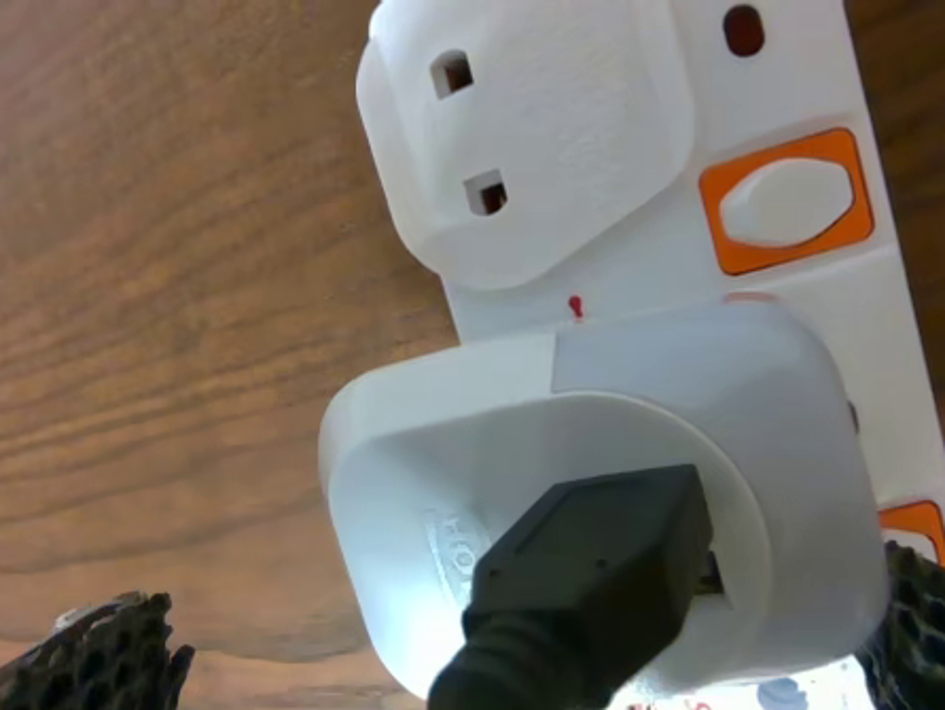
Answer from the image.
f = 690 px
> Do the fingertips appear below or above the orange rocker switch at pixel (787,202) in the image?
below
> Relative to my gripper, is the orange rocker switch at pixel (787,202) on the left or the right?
right
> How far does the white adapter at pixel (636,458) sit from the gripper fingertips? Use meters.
0.039 m
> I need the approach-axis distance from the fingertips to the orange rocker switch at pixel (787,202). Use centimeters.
2.3 cm
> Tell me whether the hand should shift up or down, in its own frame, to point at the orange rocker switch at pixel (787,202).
up
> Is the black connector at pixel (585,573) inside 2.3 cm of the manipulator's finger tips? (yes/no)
no
